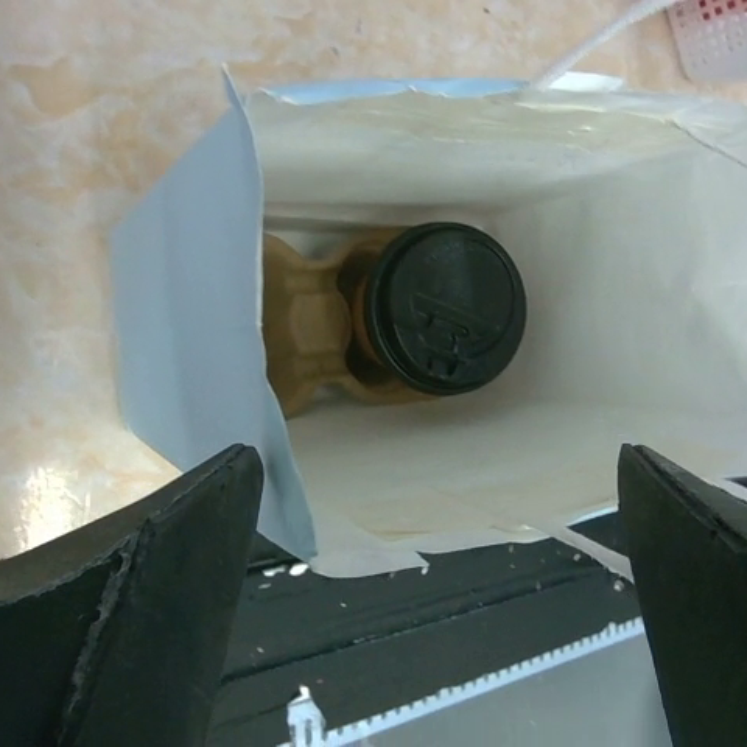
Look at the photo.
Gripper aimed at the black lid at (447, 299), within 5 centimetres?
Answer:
no
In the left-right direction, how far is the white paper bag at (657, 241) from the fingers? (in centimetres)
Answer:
10.4 centimetres to the right, more or less.
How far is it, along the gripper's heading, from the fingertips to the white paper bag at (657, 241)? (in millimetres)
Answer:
The white paper bag at (657, 241): 172 millimetres.
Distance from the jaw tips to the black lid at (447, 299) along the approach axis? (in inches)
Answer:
I'd say 6.5 inches.
